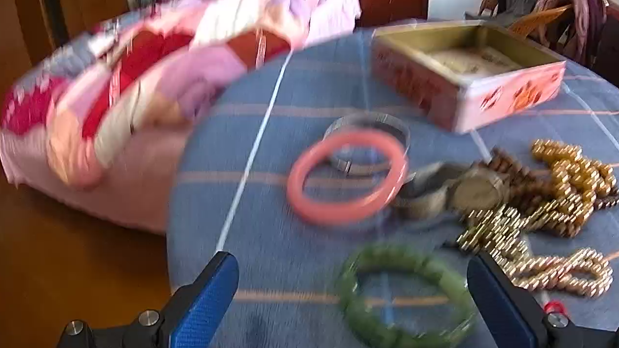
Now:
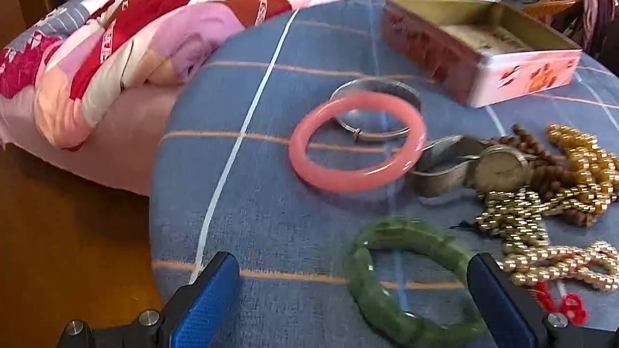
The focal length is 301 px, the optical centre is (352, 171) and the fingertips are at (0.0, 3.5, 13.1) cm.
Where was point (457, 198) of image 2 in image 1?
[439, 221]
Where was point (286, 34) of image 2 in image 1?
[283, 75]
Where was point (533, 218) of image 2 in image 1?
[512, 233]
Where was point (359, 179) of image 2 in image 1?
[349, 212]
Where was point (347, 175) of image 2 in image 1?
[338, 209]
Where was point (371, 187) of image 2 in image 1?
[359, 218]
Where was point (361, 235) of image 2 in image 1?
[350, 261]
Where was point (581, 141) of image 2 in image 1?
[564, 153]
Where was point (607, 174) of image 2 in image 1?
[589, 183]
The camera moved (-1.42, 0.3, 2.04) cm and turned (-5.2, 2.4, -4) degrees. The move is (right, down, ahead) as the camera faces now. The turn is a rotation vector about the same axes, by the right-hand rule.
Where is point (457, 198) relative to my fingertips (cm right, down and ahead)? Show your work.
Match in image 1: (439, 221)
Lens distortion: small
With the camera's turn undone = (439, 221) rotated by (5.2, -2.4, 4) degrees = (422, 198)
Disparity in x = 422 - 457 = -35 px
Pixels from centre = 422 - 352 = 70 px
Depth = (focal length * move right - pixels from centre * move ahead) / disparity = (301 * (-1.42) - 70 * 2.04) / (-35) = (-427.42 - 142.8) / (-35) = -570.22 / (-35) = 16.3 cm
Right of the camera ≈ 6.0 cm
Down from the camera ≈ 1.5 cm
Offset = (right, down, depth) - fingertips = (6.0, 1.5, 16.3) - (0.0, 3.5, 13.1) = (6.0, -2.0, 3.2) cm
Between the fingers? no
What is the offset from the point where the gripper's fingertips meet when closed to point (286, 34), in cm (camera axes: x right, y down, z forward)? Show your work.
Match in image 1: (283, 75)
Lens distortion: too large to triangulate
Depth by eye ≈ 27.3 cm
Right of the camera ≈ -6.6 cm
Down from the camera ≈ -13.8 cm
Offset = (right, down, depth) - fingertips = (-6.6, -13.8, 27.3) - (0.0, 3.5, 13.1) = (-6.6, -17.3, 14.2) cm
Between the fingers? no
